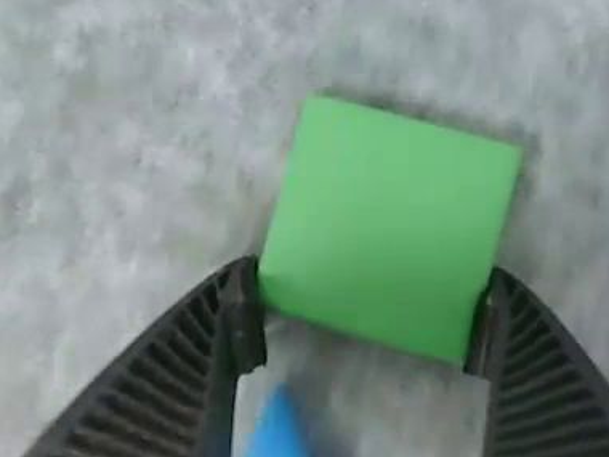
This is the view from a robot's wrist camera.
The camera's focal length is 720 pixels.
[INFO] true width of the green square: 4 cm
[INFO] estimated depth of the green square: 11 cm
